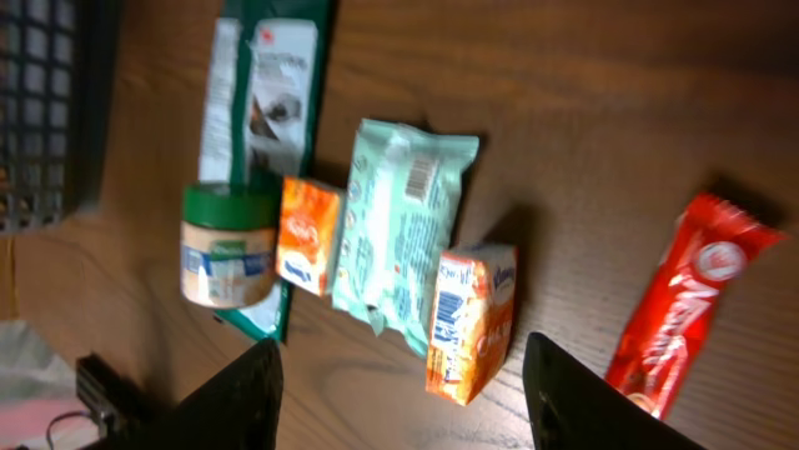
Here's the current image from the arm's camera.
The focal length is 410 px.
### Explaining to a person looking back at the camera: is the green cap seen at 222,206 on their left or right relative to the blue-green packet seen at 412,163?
right

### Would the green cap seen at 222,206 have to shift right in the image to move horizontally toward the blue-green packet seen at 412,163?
yes

